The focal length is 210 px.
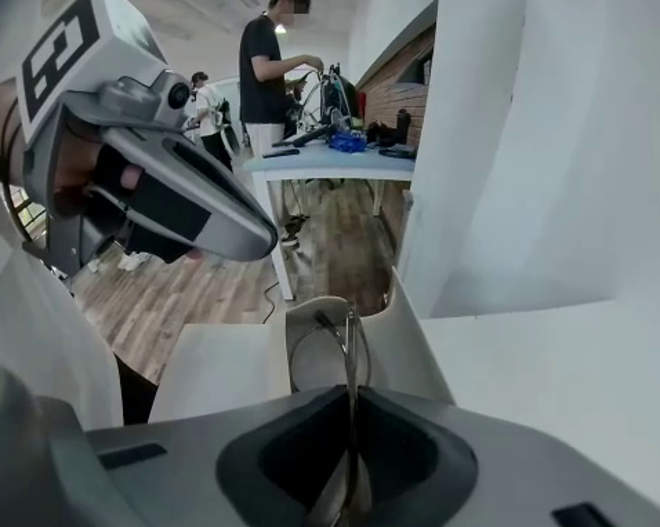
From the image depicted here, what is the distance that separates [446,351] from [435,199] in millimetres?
487

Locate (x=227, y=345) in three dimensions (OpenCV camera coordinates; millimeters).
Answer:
(-83, 63, 151)

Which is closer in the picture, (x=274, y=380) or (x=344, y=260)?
(x=274, y=380)

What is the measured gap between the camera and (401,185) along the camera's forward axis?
140.8 centimetres

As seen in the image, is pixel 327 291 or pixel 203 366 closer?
pixel 203 366

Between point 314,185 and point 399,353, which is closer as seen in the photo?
point 399,353

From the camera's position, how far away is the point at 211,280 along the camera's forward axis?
139.8cm

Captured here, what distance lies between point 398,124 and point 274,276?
1254 mm

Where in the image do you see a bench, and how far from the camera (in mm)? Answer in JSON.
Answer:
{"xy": [332, 159], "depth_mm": 765}

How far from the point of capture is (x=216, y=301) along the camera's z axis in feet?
4.09

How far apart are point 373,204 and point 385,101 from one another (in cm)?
104.8

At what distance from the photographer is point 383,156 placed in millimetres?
806

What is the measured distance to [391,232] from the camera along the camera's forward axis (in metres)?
1.64

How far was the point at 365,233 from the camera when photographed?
1794mm

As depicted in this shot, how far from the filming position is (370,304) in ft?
3.88

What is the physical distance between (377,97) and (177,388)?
2656mm

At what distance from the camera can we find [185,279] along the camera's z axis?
4.708ft

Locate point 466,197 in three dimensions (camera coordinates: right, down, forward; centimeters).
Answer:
(27.6, -14.2, 37.0)
